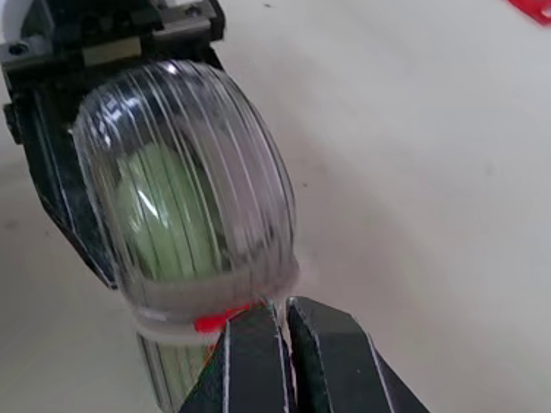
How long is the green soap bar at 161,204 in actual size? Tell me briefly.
3.2 cm end to end.

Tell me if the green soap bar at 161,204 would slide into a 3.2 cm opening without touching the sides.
yes

